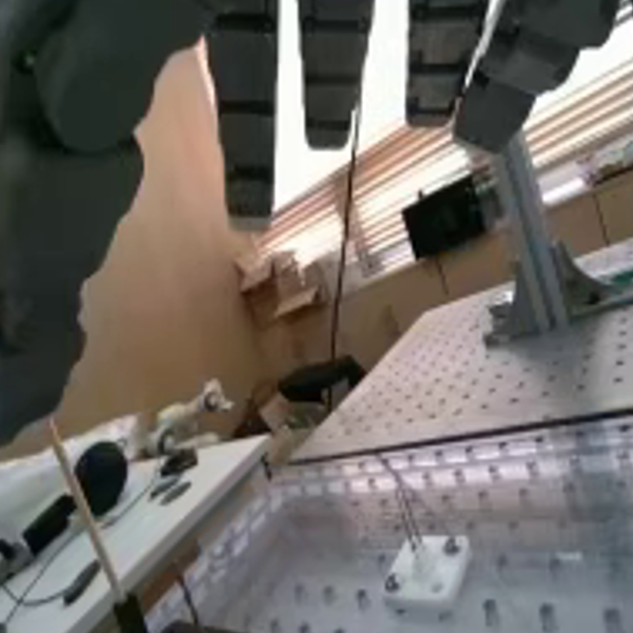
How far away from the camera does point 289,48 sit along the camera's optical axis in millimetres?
3362

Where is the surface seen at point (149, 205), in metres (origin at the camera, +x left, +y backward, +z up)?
(1.160, -3.143, 0.578)

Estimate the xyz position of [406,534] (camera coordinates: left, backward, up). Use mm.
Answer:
(-56, -288, -102)

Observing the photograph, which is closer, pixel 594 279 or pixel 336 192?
pixel 594 279

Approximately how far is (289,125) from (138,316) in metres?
1.559

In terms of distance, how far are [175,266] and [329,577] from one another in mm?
3093

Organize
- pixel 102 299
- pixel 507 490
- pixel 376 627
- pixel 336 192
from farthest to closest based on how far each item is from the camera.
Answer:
pixel 336 192
pixel 102 299
pixel 507 490
pixel 376 627

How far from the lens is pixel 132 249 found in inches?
116.16

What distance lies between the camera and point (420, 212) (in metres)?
2.605

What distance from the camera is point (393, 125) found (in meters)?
2.790

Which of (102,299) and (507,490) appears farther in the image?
(102,299)

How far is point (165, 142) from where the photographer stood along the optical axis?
3394 millimetres

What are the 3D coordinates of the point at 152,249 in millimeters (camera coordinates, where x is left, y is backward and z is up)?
(1110, -3077, 342)

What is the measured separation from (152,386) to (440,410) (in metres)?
2.674

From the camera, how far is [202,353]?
10.525 ft

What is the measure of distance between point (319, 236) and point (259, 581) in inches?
124.84

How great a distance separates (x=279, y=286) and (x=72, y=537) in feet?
8.798

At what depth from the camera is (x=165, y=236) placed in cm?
319.2

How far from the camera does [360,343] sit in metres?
3.093

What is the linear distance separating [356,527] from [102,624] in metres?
0.452

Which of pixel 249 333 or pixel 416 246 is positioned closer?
pixel 416 246

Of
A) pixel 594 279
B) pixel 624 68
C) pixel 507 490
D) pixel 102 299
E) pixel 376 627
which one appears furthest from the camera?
pixel 102 299

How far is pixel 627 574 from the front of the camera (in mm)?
198
